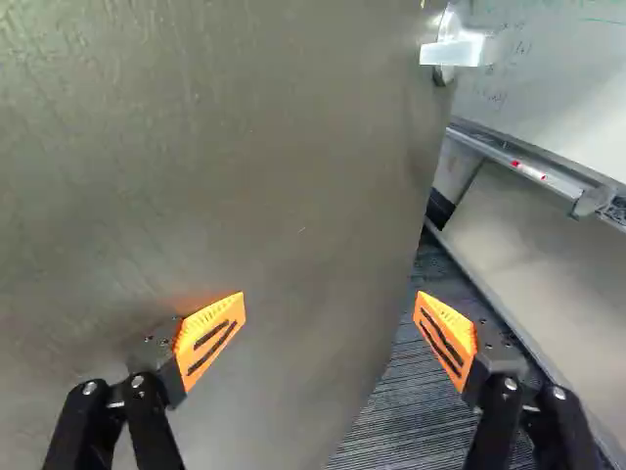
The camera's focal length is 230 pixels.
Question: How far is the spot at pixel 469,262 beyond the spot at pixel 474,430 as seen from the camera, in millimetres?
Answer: 466 millimeters

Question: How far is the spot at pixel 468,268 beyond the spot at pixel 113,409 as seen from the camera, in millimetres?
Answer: 1096 millimeters

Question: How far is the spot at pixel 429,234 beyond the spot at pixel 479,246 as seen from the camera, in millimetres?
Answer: 351 millimeters

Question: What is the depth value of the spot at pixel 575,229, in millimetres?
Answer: 746 millimeters

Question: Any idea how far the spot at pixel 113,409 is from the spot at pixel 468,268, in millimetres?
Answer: 1384 millimeters

